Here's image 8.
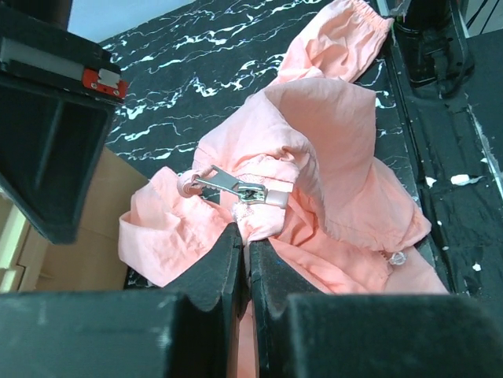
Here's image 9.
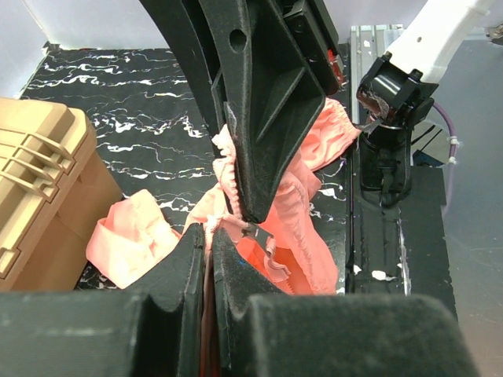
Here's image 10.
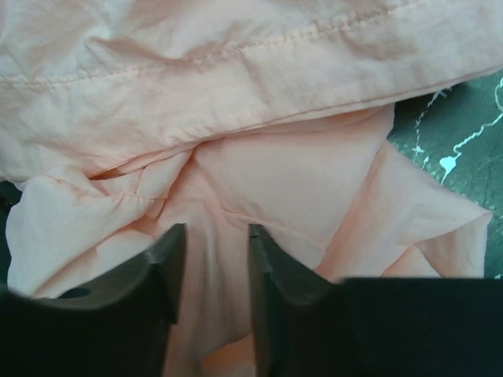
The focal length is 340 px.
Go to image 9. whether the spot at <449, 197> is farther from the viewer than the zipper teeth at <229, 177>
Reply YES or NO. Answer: YES.
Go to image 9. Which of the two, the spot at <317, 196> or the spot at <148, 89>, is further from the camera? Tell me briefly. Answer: It's the spot at <148, 89>.
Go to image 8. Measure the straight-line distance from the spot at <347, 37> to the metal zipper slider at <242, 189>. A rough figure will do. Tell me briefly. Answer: roughly 42 centimetres
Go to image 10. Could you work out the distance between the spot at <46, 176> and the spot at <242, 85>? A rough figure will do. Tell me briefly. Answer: Roughly 11 centimetres.
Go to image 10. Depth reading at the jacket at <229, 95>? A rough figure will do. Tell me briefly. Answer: Maybe 15 centimetres.
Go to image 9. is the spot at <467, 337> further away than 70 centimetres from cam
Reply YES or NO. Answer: NO.
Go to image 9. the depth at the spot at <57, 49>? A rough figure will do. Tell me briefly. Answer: I'd estimate 80 centimetres.
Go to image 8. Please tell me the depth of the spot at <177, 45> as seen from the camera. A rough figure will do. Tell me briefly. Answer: About 63 centimetres from the camera.
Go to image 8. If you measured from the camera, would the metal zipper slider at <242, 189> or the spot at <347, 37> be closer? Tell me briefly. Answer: Pretty sure it's the metal zipper slider at <242, 189>.
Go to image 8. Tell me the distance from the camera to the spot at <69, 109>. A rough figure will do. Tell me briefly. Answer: Maybe 16 centimetres.
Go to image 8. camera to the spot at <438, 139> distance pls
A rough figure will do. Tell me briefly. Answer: Approximately 38 centimetres.
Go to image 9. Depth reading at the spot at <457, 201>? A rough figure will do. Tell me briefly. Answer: I'd estimate 52 centimetres.
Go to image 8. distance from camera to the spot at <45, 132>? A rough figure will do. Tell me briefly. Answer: Its depth is about 16 centimetres.
